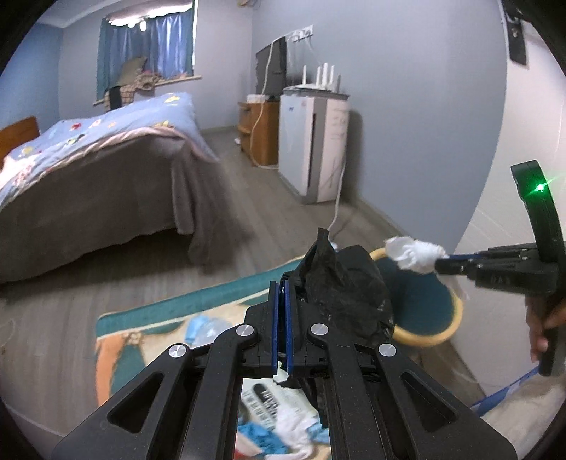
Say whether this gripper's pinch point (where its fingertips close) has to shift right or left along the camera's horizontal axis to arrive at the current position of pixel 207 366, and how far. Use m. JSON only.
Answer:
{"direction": "left", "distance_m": 0.024}

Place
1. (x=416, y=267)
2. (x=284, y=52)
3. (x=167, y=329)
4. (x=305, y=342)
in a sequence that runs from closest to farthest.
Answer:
(x=305, y=342) < (x=416, y=267) < (x=167, y=329) < (x=284, y=52)

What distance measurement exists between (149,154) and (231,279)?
503 millimetres

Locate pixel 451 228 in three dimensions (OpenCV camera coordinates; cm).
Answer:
(61.8, -1.8, 63.0)

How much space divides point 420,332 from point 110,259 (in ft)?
3.877

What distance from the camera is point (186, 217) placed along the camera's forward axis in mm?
670

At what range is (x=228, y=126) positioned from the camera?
284.6 cm

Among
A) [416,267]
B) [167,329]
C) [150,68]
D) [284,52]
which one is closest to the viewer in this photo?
[416,267]

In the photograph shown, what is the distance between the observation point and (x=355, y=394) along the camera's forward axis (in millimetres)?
45

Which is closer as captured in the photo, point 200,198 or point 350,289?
point 350,289

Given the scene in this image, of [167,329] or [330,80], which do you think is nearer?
[167,329]

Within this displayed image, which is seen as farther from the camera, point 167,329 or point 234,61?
point 234,61

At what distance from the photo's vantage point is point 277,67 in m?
1.151

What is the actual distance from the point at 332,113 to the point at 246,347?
1060mm

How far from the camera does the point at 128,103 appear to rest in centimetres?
198.2

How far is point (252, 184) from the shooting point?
4.408 ft

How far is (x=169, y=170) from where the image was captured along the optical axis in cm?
59.1

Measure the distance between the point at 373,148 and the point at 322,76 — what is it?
0.531 m

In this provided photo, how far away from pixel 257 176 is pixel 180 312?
48.71 inches

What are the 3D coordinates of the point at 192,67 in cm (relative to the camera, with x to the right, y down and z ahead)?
(-123.0, -225.8, 212.7)

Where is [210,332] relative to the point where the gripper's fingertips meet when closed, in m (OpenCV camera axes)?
(-0.102, 0.104, 0.141)

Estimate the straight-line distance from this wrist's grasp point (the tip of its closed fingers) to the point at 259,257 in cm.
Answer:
70.7

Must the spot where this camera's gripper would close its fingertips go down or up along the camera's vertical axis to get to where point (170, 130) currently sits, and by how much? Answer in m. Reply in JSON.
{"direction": "up", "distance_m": 0.369}

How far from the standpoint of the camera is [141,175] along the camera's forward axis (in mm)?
575

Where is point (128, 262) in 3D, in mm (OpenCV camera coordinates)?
(-658, 121, 748)

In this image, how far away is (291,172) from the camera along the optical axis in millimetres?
1202

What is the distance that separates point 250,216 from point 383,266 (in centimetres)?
71.8
